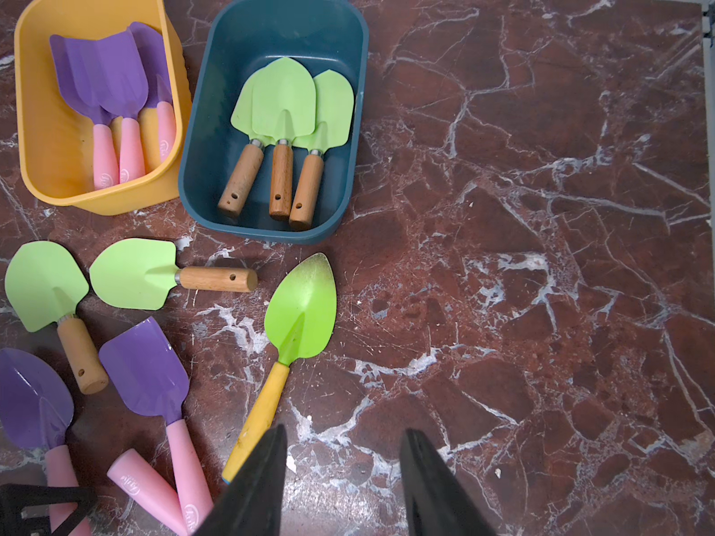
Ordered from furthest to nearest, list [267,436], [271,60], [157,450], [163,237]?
[271,60], [163,237], [157,450], [267,436]

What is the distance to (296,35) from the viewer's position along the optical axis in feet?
1.147

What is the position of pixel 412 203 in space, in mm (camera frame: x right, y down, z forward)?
(61, -68, 344)

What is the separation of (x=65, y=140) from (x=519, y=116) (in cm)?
52.7

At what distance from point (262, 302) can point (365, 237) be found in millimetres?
131

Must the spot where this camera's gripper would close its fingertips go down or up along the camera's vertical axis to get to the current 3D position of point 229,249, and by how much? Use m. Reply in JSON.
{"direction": "up", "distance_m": 0.070}

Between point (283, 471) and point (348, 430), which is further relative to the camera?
point (348, 430)

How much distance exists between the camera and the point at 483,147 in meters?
0.356

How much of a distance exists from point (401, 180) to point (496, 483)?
30.1 cm

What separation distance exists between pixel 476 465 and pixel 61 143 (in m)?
0.547

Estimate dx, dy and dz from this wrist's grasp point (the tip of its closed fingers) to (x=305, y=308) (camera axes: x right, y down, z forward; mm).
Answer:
(-52, -11, 223)

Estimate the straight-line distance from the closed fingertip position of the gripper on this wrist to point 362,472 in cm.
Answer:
23.9

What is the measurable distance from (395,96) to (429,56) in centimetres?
6.7

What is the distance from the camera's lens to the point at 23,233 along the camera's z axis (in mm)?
337

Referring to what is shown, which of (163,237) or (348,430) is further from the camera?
(163,237)

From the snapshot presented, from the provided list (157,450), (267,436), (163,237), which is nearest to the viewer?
(267,436)

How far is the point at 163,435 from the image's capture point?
0.299 metres

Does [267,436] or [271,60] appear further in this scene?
[271,60]

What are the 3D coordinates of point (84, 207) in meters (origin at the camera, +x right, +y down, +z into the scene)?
(-0.280, -0.057, 0.294)

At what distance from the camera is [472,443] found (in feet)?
0.979

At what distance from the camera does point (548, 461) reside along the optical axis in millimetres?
296

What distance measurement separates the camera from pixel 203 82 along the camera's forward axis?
29.4 cm

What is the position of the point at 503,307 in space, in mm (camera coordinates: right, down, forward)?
(151, 38, 323)

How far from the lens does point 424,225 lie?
0.339 m

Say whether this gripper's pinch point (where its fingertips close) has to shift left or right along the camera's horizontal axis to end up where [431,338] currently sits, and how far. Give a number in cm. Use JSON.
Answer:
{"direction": "right", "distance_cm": 8.0}

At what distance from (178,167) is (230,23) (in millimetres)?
158

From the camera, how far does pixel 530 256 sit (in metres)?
0.334
